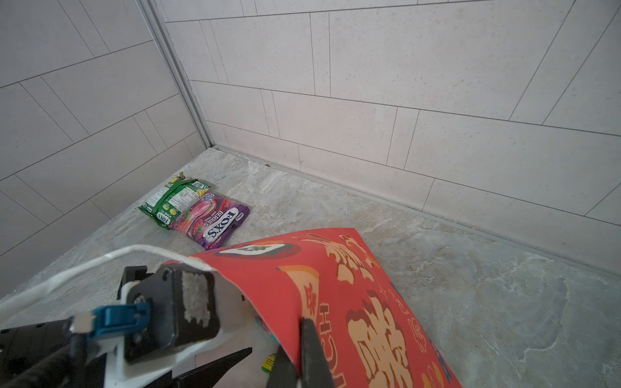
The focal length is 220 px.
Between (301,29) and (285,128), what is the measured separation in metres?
0.221

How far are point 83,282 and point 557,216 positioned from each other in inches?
36.68

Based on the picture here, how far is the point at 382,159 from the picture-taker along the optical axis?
487mm

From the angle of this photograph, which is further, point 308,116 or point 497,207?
point 308,116

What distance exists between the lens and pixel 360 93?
1.394ft

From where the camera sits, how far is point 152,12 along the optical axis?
57.5 cm

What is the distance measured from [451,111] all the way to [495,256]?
259 millimetres

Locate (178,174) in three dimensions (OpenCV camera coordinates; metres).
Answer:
(-0.396, -0.102, 0.709)

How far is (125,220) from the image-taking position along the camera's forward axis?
1.979ft

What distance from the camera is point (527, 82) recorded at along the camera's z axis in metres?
0.293

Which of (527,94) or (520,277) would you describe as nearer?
(527,94)

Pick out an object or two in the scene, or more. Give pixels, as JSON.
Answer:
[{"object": "white cord handle", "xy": [100, 262]}]

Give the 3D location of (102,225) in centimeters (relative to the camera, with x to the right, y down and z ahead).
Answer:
(-59.3, 4.6, 65.3)

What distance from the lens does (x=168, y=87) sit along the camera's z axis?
0.681 m

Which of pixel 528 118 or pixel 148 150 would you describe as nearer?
pixel 528 118

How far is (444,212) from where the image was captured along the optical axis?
18.84 inches

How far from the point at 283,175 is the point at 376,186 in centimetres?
26.2

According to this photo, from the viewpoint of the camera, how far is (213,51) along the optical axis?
1.852 ft
